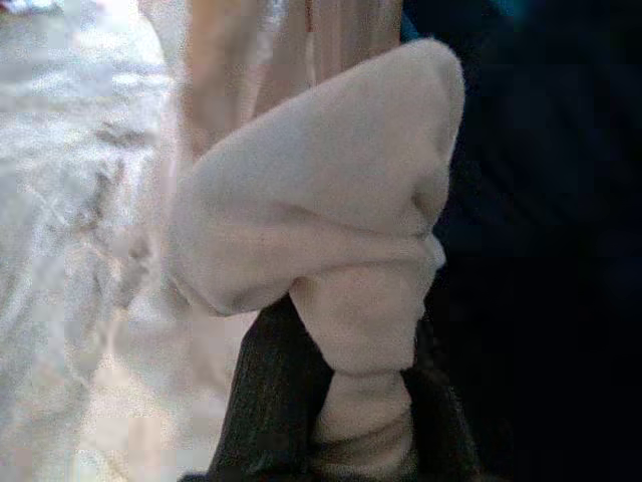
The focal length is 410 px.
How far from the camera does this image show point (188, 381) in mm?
731

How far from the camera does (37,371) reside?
74.5cm

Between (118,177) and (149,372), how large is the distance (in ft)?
1.748

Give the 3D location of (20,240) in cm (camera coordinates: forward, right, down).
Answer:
(91.8, -68.1, 0.9)

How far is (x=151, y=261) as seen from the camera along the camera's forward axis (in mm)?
876

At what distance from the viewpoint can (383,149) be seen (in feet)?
0.185

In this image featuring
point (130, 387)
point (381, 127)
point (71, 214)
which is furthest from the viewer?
point (71, 214)

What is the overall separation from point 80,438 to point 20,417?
120 millimetres

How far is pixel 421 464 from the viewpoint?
0.064 metres

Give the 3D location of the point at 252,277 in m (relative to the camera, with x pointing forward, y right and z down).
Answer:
(0.062, -0.010, 0.006)

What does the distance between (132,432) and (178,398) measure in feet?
0.280

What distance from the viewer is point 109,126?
115.7 centimetres

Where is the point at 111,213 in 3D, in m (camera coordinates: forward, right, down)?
(0.961, -0.495, -0.055)

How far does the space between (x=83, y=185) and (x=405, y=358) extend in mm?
1141

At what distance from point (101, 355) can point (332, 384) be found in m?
0.836

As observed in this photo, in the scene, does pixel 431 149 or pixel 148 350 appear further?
pixel 148 350

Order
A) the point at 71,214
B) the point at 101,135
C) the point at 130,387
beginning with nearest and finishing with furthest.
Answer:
the point at 130,387 < the point at 71,214 < the point at 101,135

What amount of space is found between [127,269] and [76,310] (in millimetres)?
123

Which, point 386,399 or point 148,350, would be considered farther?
point 148,350

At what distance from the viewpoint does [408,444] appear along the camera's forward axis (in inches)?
2.51

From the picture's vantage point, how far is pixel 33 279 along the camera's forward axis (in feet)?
2.816

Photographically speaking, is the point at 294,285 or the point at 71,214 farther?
the point at 71,214

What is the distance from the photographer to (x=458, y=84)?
61mm
